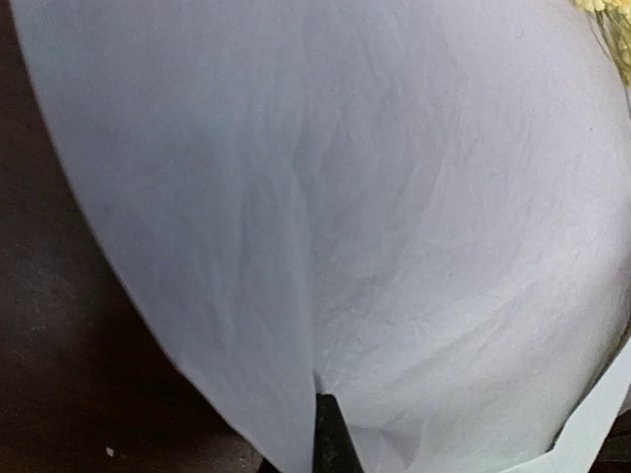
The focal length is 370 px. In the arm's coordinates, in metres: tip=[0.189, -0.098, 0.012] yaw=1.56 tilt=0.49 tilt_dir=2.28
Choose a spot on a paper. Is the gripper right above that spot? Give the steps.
Paper: pixel (349, 162)
Spot straight below the gripper: (305, 404)
Error right in the picture ≈ 0.010 m
Error up in the picture ≈ 0.067 m
Picture right, in the arm's axes = (cos(yaw), sin(yaw)) = (cos(1.56), sin(1.56)) = (0.011, 1.000)
Picture up, in the arm's axes = (-sin(yaw), cos(yaw)) = (-1.000, 0.011)
Move = error right · picture right + error up · picture up = 0.010 · (0.011, 1.000) + 0.067 · (-1.000, 0.011) = (-0.067, 0.011) m
New position = tip + move = (0.189, -0.098) + (-0.067, 0.011) = (0.122, -0.087) m
Distance to move = √((-0.067)² + 0.011²) = 0.068 m
Lined up (within 0.02 m)? 0.068 ≥ 0.02, so no
